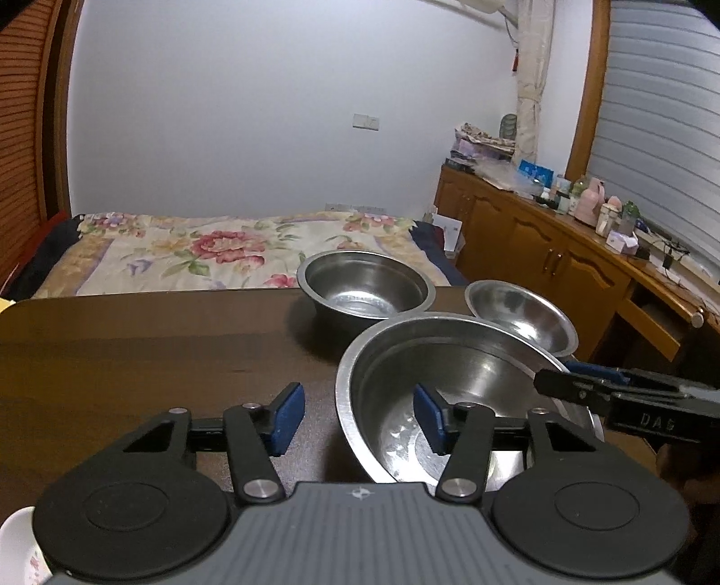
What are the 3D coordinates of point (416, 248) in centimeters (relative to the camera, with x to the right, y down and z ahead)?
(19.0, -24.8, 124.9)

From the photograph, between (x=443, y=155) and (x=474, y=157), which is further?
(x=443, y=155)

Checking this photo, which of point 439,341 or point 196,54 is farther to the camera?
point 196,54

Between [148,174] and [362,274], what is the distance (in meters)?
1.946

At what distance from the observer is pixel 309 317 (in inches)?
12.70

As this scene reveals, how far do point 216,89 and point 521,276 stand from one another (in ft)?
6.297

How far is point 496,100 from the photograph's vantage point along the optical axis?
1886 mm

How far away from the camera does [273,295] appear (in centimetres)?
34.2

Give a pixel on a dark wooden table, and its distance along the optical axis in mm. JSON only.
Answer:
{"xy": [135, 351], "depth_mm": 237}

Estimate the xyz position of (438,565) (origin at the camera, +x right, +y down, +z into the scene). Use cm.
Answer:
(1.2, 4.0, 4.2)

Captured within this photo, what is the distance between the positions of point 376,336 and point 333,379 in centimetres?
6.5

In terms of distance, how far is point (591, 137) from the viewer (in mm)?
1371

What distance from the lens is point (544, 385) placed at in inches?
8.09

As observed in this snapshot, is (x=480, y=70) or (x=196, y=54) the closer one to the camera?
(x=196, y=54)

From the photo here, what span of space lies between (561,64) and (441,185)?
122.8 cm

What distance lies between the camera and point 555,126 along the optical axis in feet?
5.089

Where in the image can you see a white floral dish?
(15, 549)

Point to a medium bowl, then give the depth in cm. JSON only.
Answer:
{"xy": [364, 288], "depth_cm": 36.0}

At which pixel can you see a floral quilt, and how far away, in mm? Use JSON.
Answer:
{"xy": [217, 247], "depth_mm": 1012}

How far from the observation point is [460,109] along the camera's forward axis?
189.0 centimetres

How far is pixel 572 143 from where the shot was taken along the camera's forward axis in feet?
4.803

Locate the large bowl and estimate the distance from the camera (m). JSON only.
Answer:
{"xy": [449, 382], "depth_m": 0.256}
